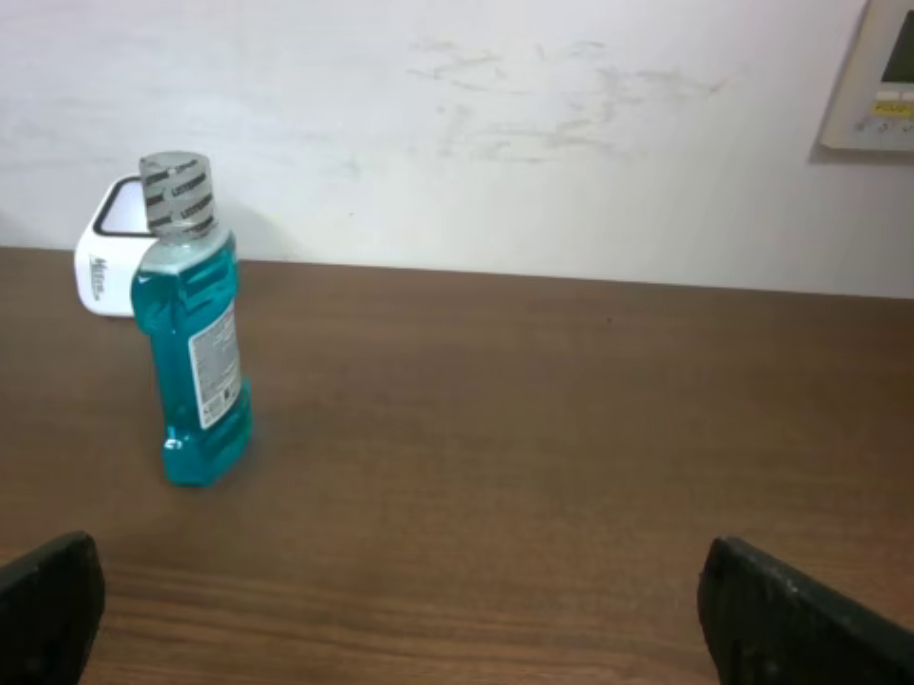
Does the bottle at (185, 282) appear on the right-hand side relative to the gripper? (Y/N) N
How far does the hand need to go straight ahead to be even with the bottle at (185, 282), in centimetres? Still 20.0 cm.
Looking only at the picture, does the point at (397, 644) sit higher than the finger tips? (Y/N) N.
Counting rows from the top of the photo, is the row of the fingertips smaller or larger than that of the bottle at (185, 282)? The row number is larger for the fingertips.
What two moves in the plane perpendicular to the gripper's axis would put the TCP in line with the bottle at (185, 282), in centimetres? It's 10.0 cm left and 2.3 cm down.
